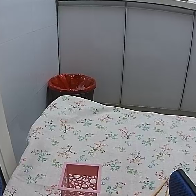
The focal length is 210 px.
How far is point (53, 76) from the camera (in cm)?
120.0
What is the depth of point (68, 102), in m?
0.78
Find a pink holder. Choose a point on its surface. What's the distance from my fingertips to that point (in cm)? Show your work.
Where the fingertips would meet: pixel (85, 170), depth ≈ 13.1 cm
Pink holder: pixel (80, 195), depth ≈ 36.7 cm
Forward = object depth - fingertip depth = 36.7 - 13.1 = 23.6 cm
Right of the fingertips ≈ -0.9 cm
Down from the fingertips ≈ 11.1 cm
Distance = √(forward² + right² + down²) = √(23.6² + (-0.9)² + 11.1²) = 26.1 cm
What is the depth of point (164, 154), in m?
0.58
